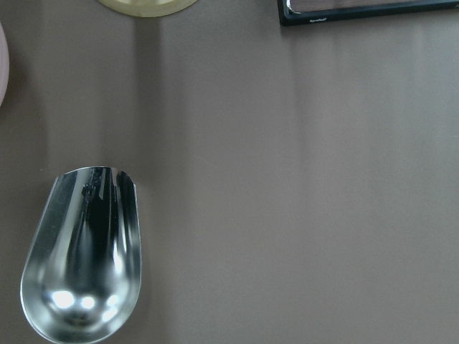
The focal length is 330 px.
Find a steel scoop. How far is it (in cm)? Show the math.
Pixel: (82, 251)
Endpoints: (27, 255), (140, 255)
Span in pixels = 140 − 27 = 113 px
Physical span ≈ 9.1 cm
Distance = focal length × physical span ÷ span in pixels = 330 × 9.1 ÷ 113 = 26.6 cm
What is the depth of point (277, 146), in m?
0.32
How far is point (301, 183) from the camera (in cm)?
31.9
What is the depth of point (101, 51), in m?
0.31
